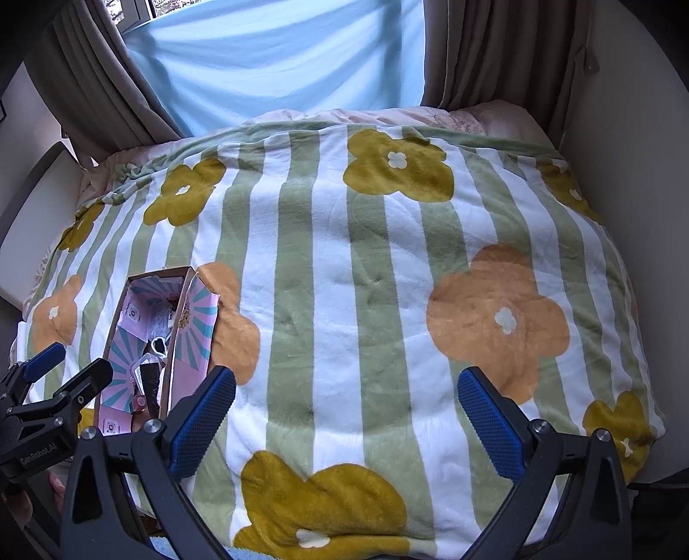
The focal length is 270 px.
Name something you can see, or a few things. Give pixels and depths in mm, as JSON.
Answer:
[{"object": "cardboard box", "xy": [142, 343], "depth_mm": 399}]

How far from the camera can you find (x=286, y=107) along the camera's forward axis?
86.1 cm

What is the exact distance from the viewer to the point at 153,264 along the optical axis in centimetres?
49.4

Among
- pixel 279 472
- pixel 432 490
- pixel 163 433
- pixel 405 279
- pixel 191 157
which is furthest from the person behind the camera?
pixel 191 157

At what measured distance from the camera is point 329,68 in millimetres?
719

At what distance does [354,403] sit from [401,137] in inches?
24.18

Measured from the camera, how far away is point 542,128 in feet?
2.13

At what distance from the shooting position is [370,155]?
1.799ft

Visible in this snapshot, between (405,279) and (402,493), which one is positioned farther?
(405,279)

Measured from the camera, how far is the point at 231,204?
0.53 metres

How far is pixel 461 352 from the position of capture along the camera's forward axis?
0.38m

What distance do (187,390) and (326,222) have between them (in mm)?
386

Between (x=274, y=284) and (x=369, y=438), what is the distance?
309 mm

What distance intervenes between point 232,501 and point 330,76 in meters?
1.24

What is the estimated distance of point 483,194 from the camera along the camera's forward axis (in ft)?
1.52

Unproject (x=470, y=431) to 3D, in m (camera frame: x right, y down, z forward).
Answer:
(0.178, 0.195, 0.306)

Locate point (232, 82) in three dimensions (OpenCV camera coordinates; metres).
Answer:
(-0.443, -0.833, 0.718)

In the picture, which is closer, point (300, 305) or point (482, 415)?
point (482, 415)
